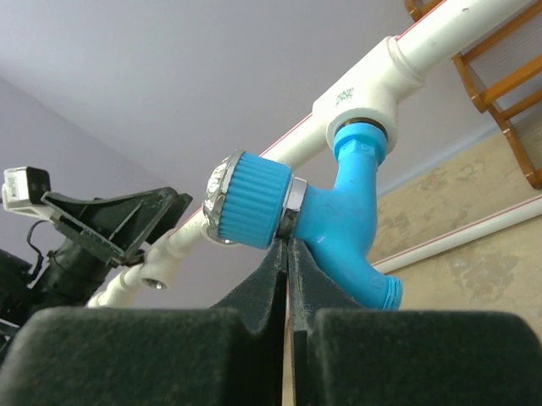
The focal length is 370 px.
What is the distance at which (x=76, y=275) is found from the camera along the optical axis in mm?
391

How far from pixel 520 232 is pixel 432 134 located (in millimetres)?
265

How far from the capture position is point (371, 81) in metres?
0.193

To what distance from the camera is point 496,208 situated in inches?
21.54

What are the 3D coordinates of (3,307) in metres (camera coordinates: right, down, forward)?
(-0.262, 0.103, 0.371)

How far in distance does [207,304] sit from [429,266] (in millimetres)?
533

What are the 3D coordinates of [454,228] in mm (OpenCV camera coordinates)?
(306, 43, 595)

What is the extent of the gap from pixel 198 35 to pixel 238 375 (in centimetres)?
69.5

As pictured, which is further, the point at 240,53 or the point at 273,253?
the point at 240,53

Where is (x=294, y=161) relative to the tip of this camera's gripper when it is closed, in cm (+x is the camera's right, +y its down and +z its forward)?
(1.0, -4.7, 11.9)

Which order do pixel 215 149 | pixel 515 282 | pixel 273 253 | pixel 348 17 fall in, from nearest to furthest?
pixel 273 253, pixel 515 282, pixel 348 17, pixel 215 149

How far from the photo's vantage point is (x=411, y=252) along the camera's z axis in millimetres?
622

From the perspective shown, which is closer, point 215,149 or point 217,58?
point 217,58

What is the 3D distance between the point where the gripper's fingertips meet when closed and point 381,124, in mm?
87

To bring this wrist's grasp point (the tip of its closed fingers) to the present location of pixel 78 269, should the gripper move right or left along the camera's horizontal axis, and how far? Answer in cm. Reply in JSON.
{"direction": "left", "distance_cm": 20.6}

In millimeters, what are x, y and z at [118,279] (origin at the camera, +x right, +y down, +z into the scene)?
(-204, 104, 504)

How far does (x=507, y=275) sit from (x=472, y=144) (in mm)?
289

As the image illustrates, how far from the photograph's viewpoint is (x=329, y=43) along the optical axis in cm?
60.4

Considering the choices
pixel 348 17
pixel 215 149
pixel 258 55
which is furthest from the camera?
pixel 215 149

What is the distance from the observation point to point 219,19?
2.036 ft

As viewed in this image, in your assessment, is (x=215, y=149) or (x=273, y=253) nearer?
(x=273, y=253)

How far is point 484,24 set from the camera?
0.540 ft

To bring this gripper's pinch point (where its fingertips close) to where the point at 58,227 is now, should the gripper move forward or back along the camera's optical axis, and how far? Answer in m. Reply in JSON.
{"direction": "forward", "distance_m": 0.229}

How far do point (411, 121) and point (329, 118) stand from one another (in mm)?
540

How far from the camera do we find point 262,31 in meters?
0.617

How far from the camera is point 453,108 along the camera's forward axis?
0.645 meters

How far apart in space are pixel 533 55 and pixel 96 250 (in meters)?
0.645
